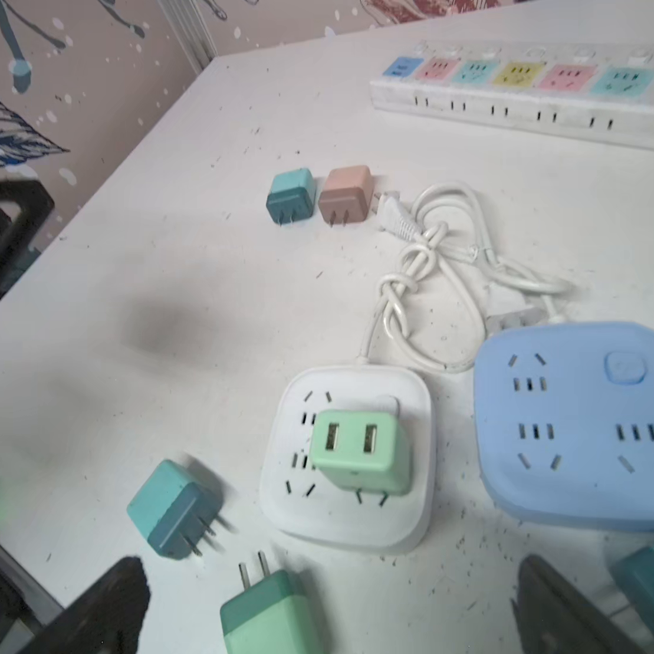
Suppose something hits the blue socket block at pixel (588, 429) on the side opposite the plug. Does the blue socket block at pixel (588, 429) move left or right in the image?
left
Placing cropped thumbnails of the blue socket block at pixel (588, 429) and the plug side by side in their original left-to-right order, which would be at the right end, the plug or the blue socket block at pixel (588, 429)?
the blue socket block
